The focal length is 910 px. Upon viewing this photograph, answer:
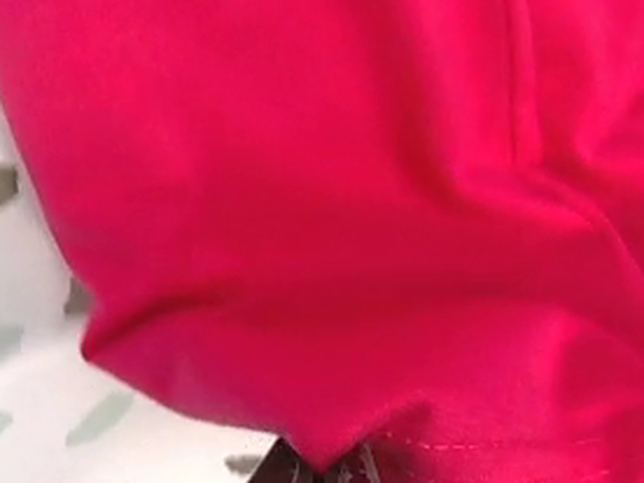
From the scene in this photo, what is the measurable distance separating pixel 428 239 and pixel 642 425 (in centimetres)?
6.1

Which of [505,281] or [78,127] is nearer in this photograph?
[78,127]

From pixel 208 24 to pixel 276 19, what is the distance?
1.3 centimetres

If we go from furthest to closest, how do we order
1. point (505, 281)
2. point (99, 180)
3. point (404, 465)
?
point (505, 281)
point (99, 180)
point (404, 465)

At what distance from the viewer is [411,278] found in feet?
0.633

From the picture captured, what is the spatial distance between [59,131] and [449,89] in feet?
0.255

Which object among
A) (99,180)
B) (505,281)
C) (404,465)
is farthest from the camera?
(505,281)

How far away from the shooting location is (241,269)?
0.182m

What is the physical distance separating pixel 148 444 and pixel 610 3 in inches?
5.66

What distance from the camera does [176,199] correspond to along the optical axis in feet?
0.586

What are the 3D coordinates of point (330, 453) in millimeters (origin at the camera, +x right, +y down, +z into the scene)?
(1, 31, 130)

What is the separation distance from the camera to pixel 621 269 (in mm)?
196

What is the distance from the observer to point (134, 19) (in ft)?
0.544

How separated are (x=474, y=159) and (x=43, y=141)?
90 mm

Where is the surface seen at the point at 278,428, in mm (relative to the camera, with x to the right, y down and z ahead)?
(-7, 30, 147)

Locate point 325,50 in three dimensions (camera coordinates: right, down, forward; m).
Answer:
(0.001, -0.037, 0.182)

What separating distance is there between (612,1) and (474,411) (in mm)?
106

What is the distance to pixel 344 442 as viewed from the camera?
0.135 meters

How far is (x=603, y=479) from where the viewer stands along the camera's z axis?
157mm

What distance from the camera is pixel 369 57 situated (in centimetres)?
18.5

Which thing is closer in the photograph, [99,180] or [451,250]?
[99,180]

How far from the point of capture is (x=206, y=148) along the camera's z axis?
179 millimetres

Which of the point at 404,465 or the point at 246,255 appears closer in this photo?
the point at 404,465
